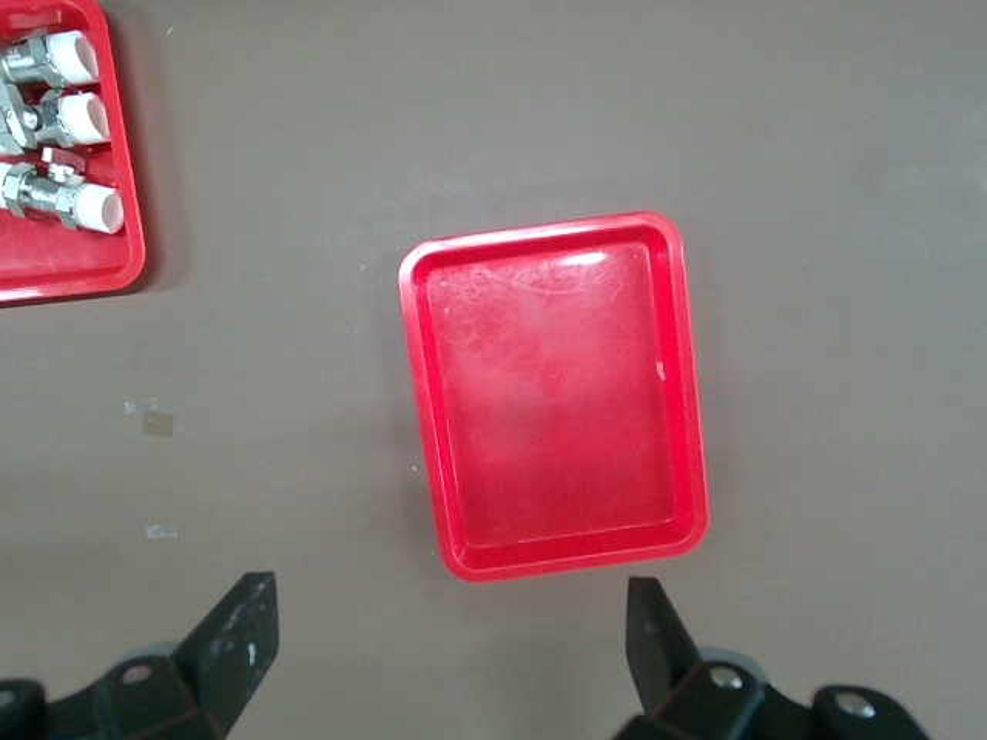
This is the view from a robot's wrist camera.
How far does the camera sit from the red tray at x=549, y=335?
about 0.59m
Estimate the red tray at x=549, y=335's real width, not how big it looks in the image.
about 0.26m
